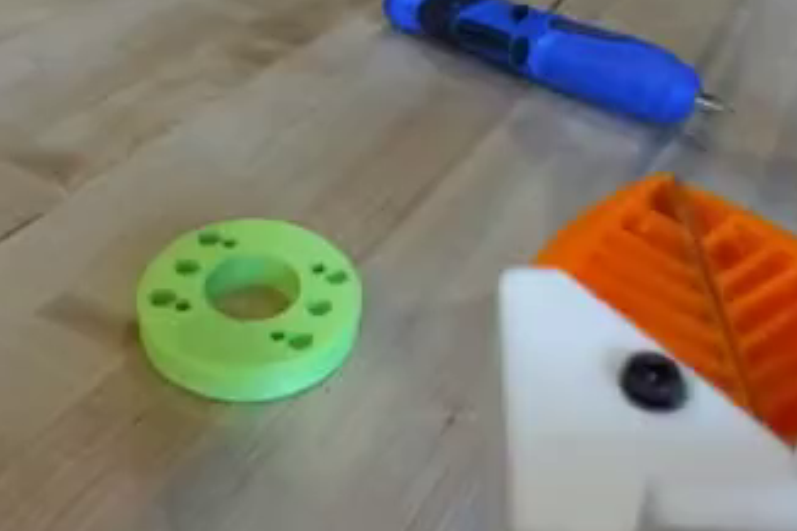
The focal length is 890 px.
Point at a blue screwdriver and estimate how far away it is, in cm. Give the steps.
Pixel: (597, 64)
Endpoints: (543, 84), (565, 17)
Apparent span = √((565 - 543)² + (84 - 17)²) = 71 px
Physical span ≈ 4.3 cm
Distance from the camera = focal length · physical span / apparent span = 890 · 4.3 / 71 = 53.9 cm
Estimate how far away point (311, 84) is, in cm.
52.8
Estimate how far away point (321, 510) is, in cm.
31.0
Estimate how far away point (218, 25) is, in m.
0.568
